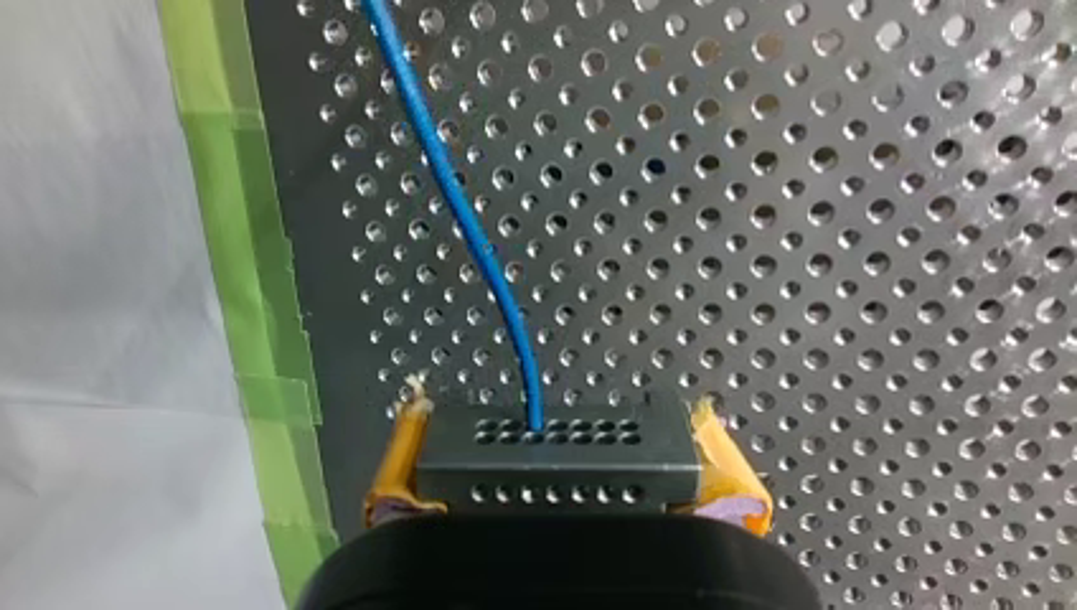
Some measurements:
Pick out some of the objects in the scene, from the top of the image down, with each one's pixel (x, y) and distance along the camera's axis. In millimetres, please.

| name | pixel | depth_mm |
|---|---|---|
| green tape | [212, 62] | 315 |
| white plastic sheet | [128, 476] | 437 |

